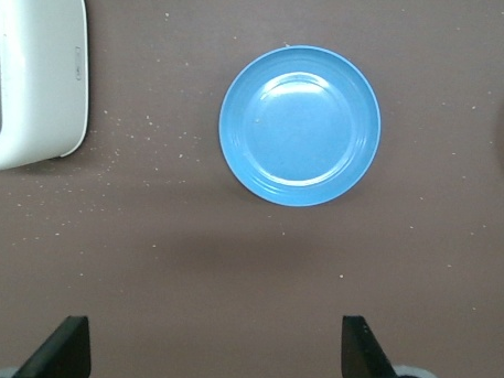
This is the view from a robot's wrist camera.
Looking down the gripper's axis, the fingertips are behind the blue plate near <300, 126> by 39.0 cm.
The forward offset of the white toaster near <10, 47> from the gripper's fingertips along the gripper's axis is 22.9 cm.
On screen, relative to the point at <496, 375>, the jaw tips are higher.
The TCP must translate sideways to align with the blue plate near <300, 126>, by 8.1 cm right.
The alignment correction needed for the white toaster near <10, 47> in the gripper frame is 19.9 cm left and 14.6 cm up.
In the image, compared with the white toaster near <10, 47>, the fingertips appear lower.
